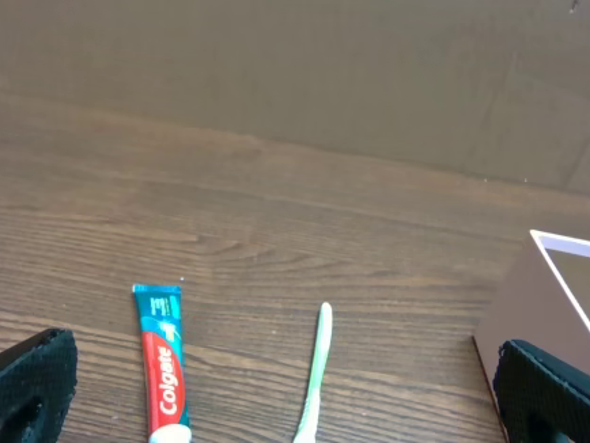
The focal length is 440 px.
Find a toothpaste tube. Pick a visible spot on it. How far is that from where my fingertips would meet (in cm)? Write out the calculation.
Where the fingertips would meet: pixel (279, 355), depth ≈ 9.5 cm
Toothpaste tube: pixel (157, 298), depth ≈ 31.6 cm
Forward = object depth - fingertip depth = 31.6 - 9.5 = 22.1 cm
Right of the fingertips ≈ -9.0 cm
Down from the fingertips ≈ 3.7 cm
Straight-line distance = sqrt(forward^2 + right^2 + down^2) = sqrt(22.1^2 + (-9.0)^2 + 3.7^2) = 24.1 cm
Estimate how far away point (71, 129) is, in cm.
54.4
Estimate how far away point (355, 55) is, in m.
0.550
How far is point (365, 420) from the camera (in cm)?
26.9
